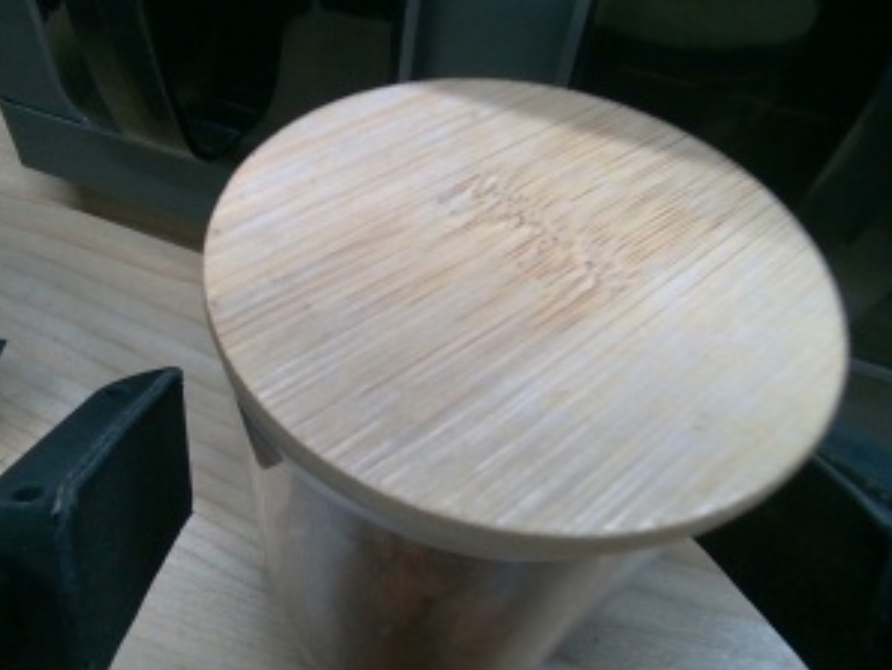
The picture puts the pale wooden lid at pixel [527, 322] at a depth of 6.5 centimetres.
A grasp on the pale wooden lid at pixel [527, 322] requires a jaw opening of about 6.4 centimetres.
